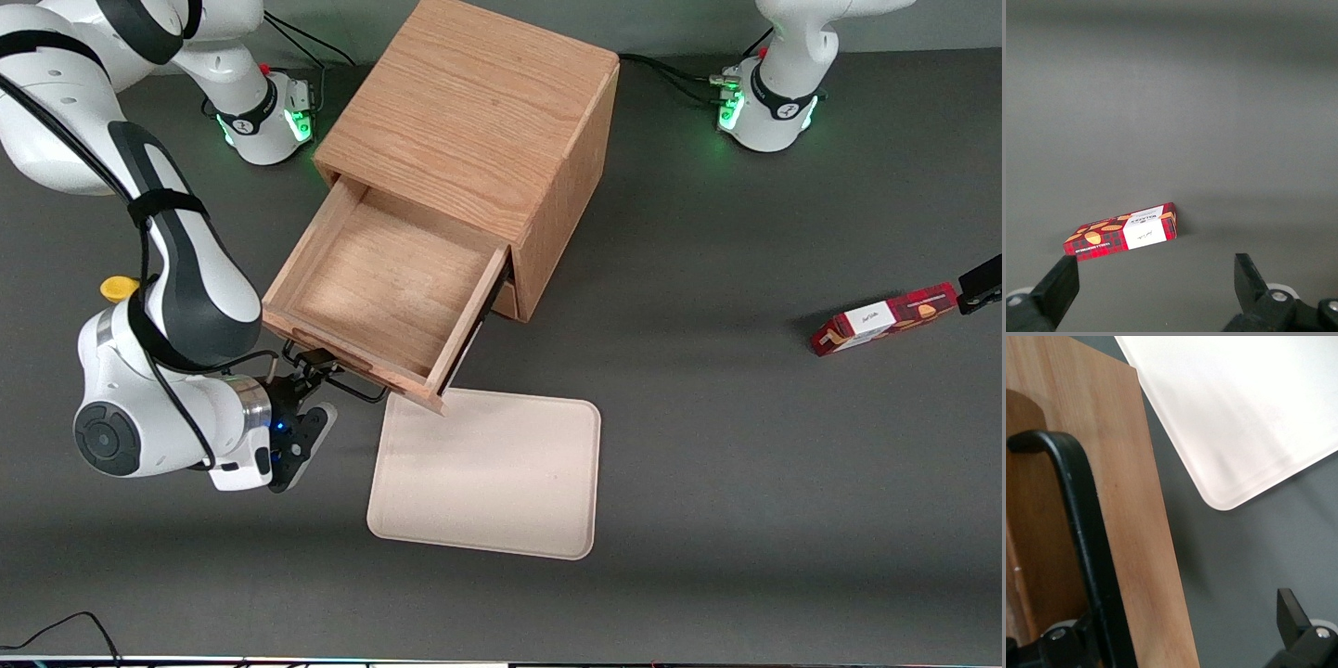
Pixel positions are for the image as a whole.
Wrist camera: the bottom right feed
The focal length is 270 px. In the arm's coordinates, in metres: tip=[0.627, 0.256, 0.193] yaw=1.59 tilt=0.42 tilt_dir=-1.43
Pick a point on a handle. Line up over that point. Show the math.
Handle: at (1085, 530)
Spot straight below the gripper: (1272, 515)
Gap right in the picture: about -0.025 m
Gap up in the picture: about 0.048 m, ignoring height (the point only appears below the landing spot because of the viewpoint)
Picture right, in the arm's axes = (cos(yaw), sin(yaw)) = (cos(1.59), sin(1.59)) = (-0.019, 1.000)
Picture up, in the arm's axes = (-sin(yaw), cos(yaw)) = (-1.000, -0.019)
Move = gap right * picture right + gap up * picture up = -0.025 * (-0.019, 1.000) + 0.048 * (-1.000, -0.019) = (-0.048, -0.026) m
Goal = tip + move = (0.627, 0.256) + (-0.048, -0.026) = (0.579, 0.230) m
Length of the move = sqrt((-0.048)^2 + (-0.026)^2) = 0.055 m
Already lined up (within 0.02 m)? 0.055 >= 0.02, so no
